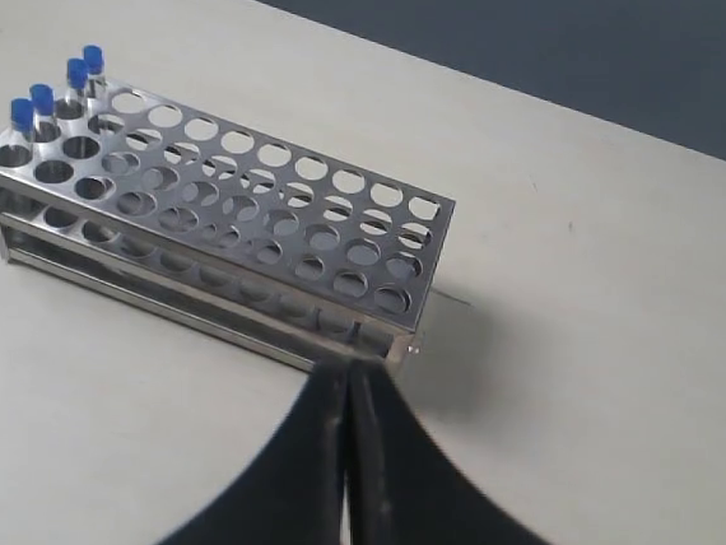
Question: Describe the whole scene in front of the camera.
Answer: A shiny metal rack with rows of round holes sits on a pale, flat surface. A few clear tubes with blue caps stand at its left end, and most of the other holes are empty. Dark gripper fingers reach in from the bottom edge, and a dark area fills the upper right corner.

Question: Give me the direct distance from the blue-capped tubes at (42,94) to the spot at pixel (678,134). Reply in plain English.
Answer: Somewhere around 64.8 centimetres.

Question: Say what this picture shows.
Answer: It shows a mostly empty metal tube rack holding a few blue-capped tubes on a pale surface, with dark gripper fingers in the foreground.

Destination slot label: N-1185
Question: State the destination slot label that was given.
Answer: N-1185

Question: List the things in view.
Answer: Metal rack, blue-capped tubes, pale surface, dark gripper fingers

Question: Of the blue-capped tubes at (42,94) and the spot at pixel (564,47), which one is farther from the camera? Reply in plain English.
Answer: I think the spot at pixel (564,47).

